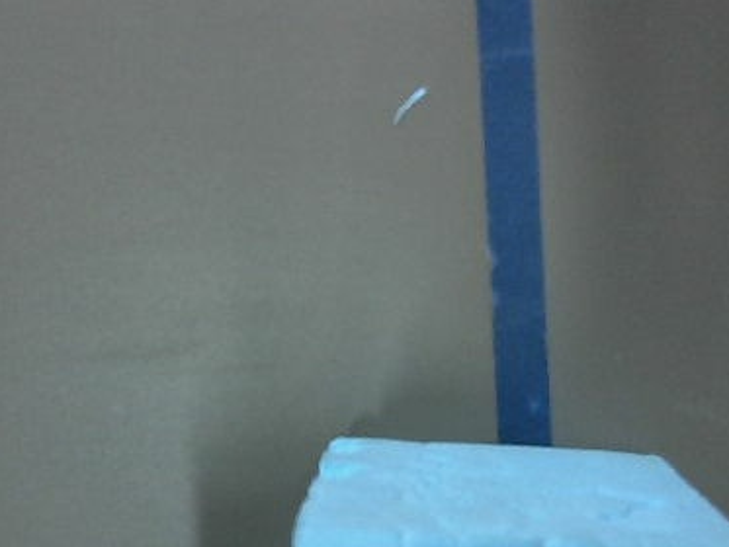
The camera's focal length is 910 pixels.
estimated 3D distance, point (360, 16) to point (219, 65) (cm):
2.7
depth at point (360, 16) (cm):
17.0
point (409, 329) range from camera (cm):
17.0
estimated depth of point (171, 40) (cm):
17.2
Euclidean distance point (335, 26) to point (128, 270) (cm):
6.0
point (471, 124) distance from point (171, 40) (cm):
5.8
